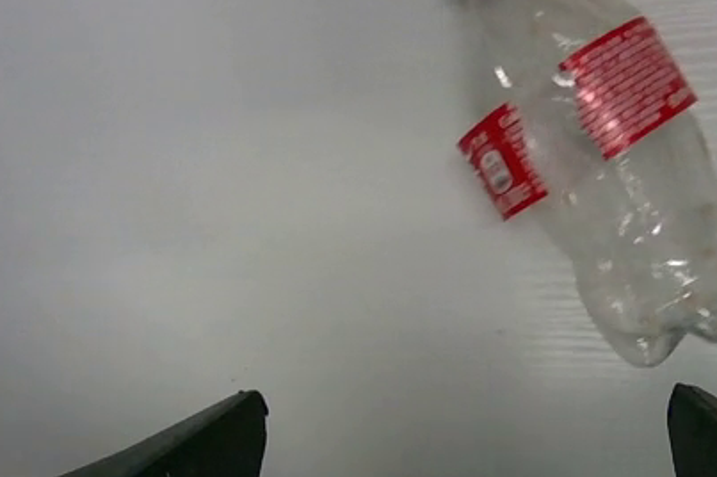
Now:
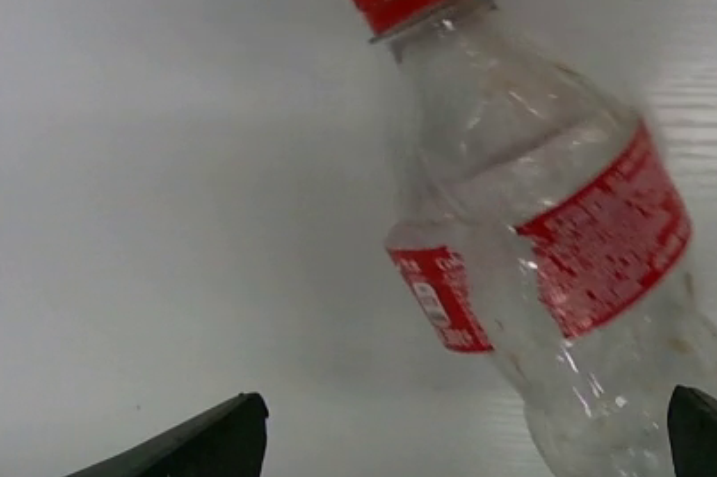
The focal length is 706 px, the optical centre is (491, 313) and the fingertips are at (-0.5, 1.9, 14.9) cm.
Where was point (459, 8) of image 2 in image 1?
out of view
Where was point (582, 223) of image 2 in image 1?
[608, 59]
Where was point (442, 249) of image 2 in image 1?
[503, 107]
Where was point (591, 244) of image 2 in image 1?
[617, 77]
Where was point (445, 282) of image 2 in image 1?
[506, 139]
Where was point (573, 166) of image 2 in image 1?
[598, 24]
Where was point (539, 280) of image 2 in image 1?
[580, 108]
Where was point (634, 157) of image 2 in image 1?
[644, 26]
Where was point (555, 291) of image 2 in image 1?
[593, 115]
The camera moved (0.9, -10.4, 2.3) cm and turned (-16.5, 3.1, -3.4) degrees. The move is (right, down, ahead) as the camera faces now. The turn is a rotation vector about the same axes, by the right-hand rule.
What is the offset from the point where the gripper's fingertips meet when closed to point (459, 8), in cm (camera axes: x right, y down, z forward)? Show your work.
Same point in image 1: out of view, so can't triangulate
Estimated depth ~ 15.3 cm
Right of the camera = (x - centre x) * depth / focal length = (459 - 491) * 15.3 / 706 = -0.7 cm
Down from the camera = (y - centre y) * depth / focal length = (8 - 313) * 15.3 / 706 = -6.6 cm
Offset = (right, down, depth) - fingertips = (-0.7, -6.6, 15.3) - (-0.5, 1.9, 14.9) = (-0.2, -8.5, 0.4) cm
Between the fingers? no
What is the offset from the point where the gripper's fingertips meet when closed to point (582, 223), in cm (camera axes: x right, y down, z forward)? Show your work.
Same point in image 1: (608, 59)
Lens distortion: small
Without the rotation = (608, 59) rotated by (16.5, -3.1, 3.4) degrees = (609, -193)
Parallax in y = -193 - 223 = -416 px
Pixels from centre = -193 - 313 = -506 px
Depth = (focal length * move down - pixels from centre * move ahead) / parallax = (706 * (-10.4) - (-506) * 2.3) / (-416) = (-7342.4 - (-1163.8)) / (-416) = -6178.6 / (-416) = 14.9 cm
Right of the camera = (x - centre x) * depth / focal length = (582 - 491) * 14.9 / 706 = 1.9 cm
Down from the camera = (y - centre y) * depth / focal length = (223 - 313) * 14.9 / 706 = -1.9 cm
Offset = (right, down, depth) - fingertips = (1.9, -1.9, 14.9) - (-0.5, 1.9, 14.9) = (2.4, -3.8, 0.0) cm
Between the fingers? no
